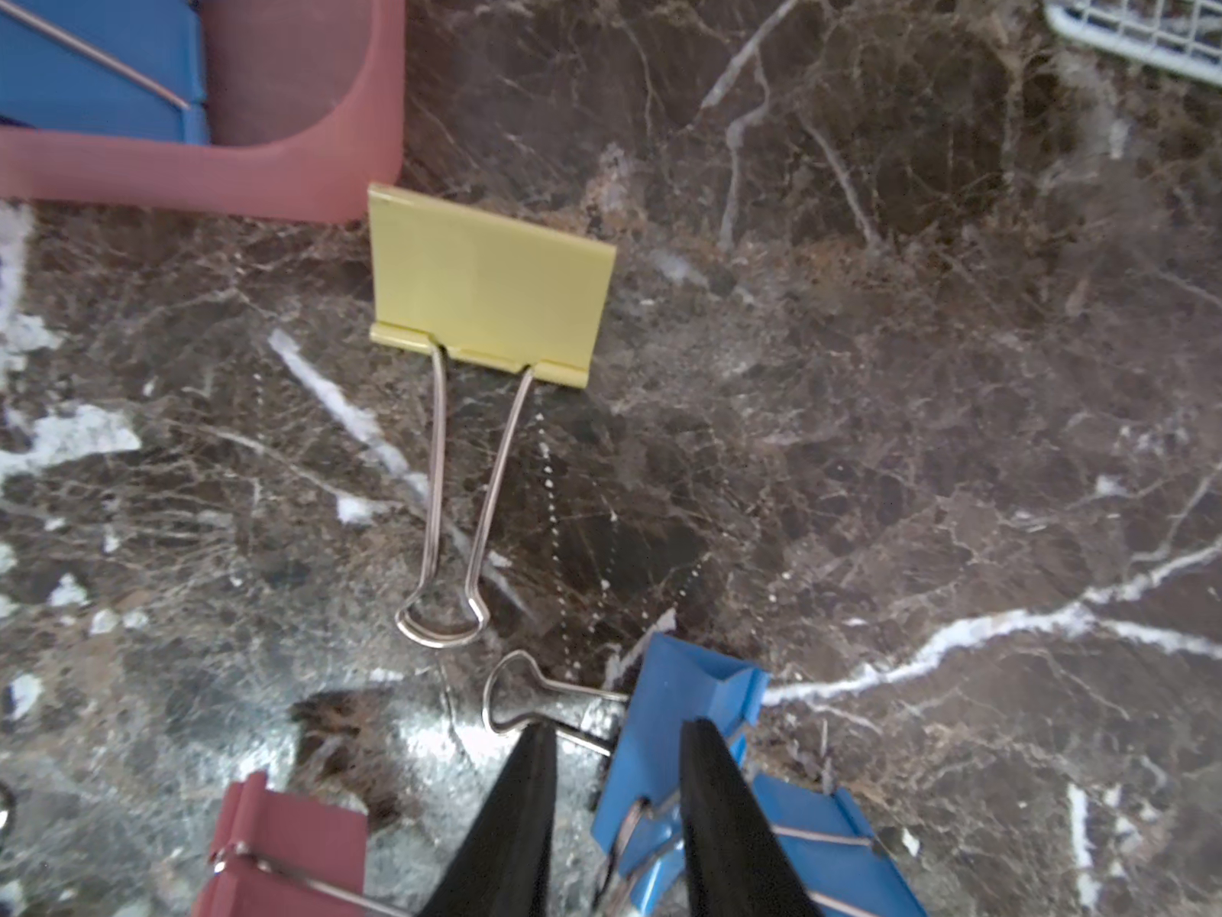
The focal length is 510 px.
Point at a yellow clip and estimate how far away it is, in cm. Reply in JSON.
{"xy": [489, 284], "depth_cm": 11.2}
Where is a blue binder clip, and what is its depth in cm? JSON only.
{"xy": [76, 65], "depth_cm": 10.1}
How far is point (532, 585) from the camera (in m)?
0.132
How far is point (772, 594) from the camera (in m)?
0.143
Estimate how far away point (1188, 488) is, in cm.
16.7
